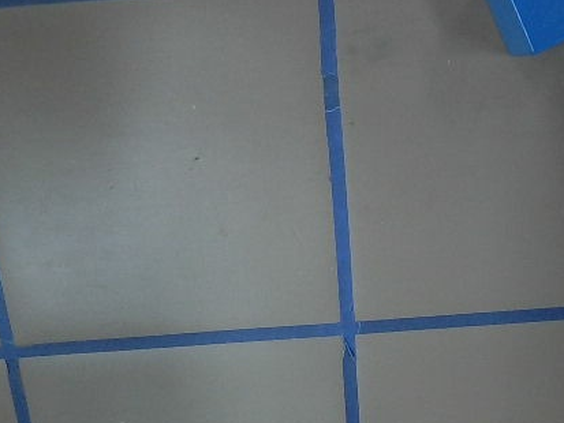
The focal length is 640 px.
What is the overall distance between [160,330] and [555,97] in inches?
12.41

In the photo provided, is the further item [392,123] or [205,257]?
[205,257]

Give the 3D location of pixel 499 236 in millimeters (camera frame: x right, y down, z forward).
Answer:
(150, 17, 427)

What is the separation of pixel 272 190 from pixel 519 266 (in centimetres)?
18.0

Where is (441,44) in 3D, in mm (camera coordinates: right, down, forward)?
(102, -107, 403)

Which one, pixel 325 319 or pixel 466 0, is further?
pixel 325 319

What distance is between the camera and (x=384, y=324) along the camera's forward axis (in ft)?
1.468

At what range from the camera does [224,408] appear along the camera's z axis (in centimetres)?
47.2

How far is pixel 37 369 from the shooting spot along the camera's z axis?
47.7cm

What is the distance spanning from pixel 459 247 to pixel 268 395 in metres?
0.177

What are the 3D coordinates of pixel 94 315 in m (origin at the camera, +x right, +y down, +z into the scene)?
(-0.132, 0.075, 0.464)

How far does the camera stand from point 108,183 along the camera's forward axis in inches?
17.37

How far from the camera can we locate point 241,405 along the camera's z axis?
1.545 ft

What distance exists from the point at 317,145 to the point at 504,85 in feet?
0.420

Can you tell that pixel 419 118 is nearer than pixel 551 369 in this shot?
Yes

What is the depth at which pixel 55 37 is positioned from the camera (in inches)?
16.64

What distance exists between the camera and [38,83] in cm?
43.0

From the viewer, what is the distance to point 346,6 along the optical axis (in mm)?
403

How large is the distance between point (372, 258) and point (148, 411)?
0.203 m

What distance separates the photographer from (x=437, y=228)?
42.9cm

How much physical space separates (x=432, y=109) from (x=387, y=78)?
0.036 metres
